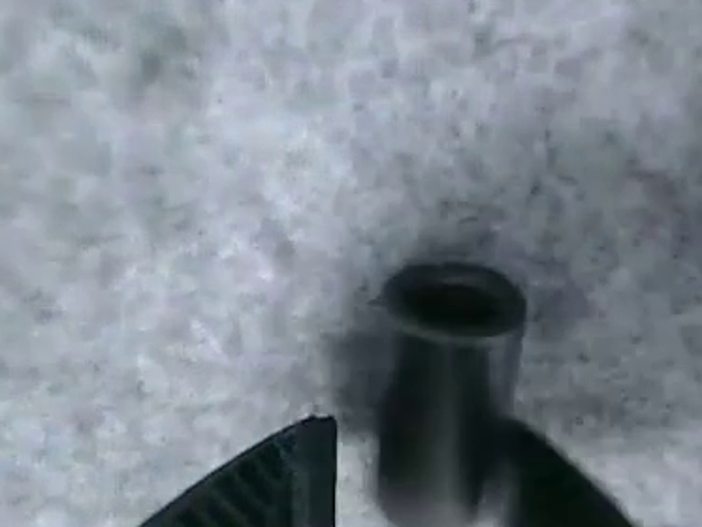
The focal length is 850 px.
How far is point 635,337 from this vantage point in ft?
0.374

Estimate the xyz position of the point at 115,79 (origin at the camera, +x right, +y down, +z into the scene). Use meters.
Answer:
(-0.027, -0.021, 0.099)

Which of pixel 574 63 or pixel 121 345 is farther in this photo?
pixel 121 345

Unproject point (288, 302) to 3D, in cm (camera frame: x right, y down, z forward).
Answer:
(-0.8, 0.5, 11.4)

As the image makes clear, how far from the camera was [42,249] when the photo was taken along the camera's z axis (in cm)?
11.1

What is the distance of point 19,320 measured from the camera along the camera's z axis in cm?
11.7

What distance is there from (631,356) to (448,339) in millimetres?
34

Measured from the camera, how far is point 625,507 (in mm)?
130

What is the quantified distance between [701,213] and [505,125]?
0.027m

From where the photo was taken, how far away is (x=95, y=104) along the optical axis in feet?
0.330

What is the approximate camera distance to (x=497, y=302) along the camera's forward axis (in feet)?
0.331

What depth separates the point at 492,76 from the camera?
0.317 feet

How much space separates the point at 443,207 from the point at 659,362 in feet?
0.127

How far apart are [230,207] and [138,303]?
20mm

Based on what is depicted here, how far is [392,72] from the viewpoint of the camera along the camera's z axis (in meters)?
0.097

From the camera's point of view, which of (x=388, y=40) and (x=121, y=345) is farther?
(x=121, y=345)

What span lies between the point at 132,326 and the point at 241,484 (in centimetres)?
2.6

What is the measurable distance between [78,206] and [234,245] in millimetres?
20

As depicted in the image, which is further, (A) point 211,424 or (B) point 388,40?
(A) point 211,424

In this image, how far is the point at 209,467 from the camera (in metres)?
0.130

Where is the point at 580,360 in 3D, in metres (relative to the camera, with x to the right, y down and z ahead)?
(0.032, 0.013, 0.116)
